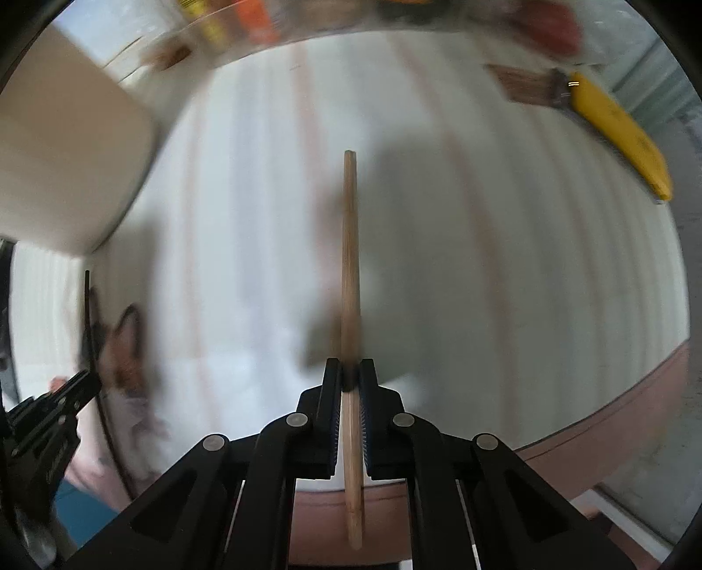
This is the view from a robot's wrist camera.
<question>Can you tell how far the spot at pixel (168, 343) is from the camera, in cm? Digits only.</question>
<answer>14.1</answer>
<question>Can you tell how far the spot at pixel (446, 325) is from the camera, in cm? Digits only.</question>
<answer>12.6</answer>
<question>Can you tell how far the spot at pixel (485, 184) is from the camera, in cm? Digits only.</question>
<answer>12.5</answer>
